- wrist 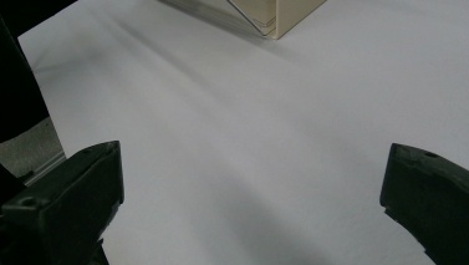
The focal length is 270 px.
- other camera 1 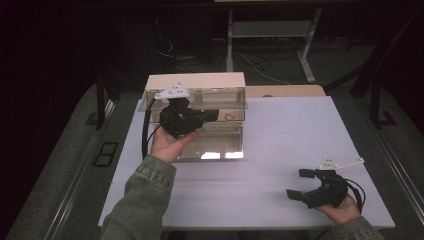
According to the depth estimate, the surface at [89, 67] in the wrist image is 13.1 in from the camera.
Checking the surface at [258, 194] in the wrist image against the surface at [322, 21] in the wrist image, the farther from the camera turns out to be the surface at [322, 21] in the wrist image.
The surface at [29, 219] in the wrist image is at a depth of 2.0 in.
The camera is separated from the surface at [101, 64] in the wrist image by 12.9 in.
